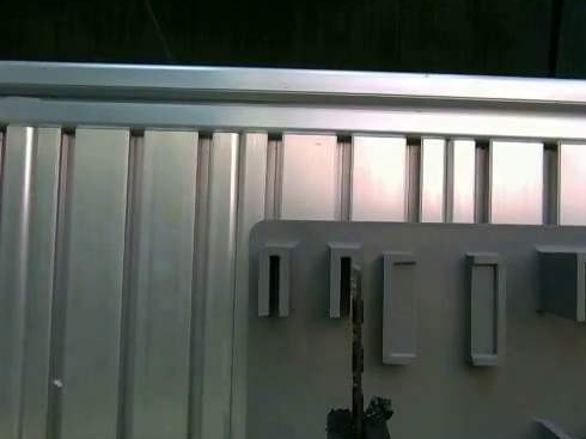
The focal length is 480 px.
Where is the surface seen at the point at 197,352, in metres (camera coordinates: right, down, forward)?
(-0.053, 0.074, 0.266)

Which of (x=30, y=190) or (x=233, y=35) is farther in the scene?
(x=233, y=35)

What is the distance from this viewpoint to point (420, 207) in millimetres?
262

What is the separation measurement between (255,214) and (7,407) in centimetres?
17.5

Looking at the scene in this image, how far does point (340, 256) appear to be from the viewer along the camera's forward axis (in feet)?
0.786

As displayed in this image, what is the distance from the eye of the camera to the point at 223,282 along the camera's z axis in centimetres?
26.7

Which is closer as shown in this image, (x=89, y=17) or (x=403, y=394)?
(x=403, y=394)

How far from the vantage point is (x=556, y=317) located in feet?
0.821

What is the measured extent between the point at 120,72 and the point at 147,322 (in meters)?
0.141

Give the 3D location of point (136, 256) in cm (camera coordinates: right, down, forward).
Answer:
(-8.7, 2.1, 27.0)

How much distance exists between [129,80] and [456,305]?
0.220m

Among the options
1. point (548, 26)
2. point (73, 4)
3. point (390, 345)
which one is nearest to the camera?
point (390, 345)

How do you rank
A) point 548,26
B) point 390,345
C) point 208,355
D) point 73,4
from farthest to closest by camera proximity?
point 73,4, point 548,26, point 208,355, point 390,345

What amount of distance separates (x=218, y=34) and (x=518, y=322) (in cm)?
100.5

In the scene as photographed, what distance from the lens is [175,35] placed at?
1.095 meters

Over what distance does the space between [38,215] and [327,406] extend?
7.56 inches

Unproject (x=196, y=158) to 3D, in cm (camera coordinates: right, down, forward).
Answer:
(-5.4, -3.4, 27.1)

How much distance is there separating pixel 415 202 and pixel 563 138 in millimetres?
94

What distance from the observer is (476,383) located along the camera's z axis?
0.822ft

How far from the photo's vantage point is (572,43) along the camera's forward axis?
1.046 m

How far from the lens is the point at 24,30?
112.0 centimetres

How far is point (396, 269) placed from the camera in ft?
0.812
